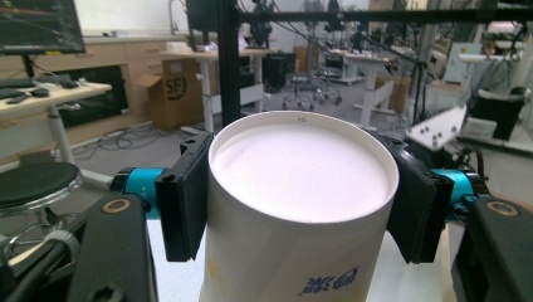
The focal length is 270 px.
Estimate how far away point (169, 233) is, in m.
0.073
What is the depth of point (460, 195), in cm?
7.4
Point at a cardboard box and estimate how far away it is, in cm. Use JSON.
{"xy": [175, 86], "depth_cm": 241.7}
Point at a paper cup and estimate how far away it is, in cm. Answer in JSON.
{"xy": [304, 173], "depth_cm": 7.6}
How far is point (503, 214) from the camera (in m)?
0.060
